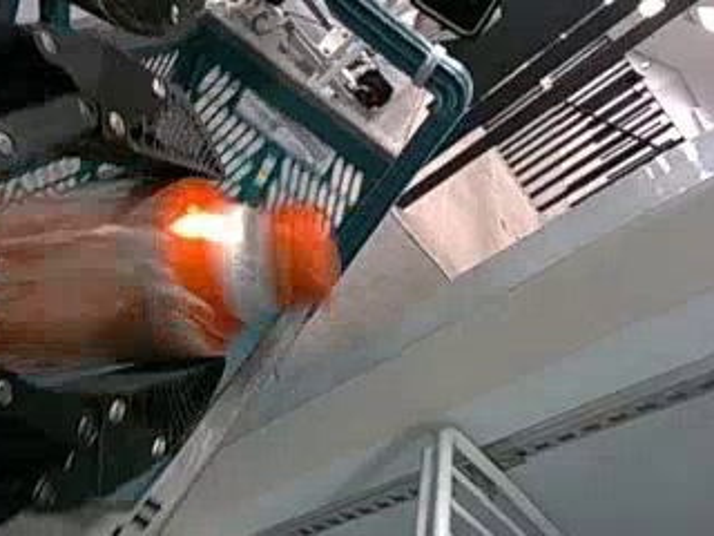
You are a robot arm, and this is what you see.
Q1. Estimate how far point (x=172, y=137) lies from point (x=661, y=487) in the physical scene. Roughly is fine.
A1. Around 30 cm.

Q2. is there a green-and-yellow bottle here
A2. Nope

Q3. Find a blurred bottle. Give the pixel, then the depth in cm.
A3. (x=204, y=257), 17 cm

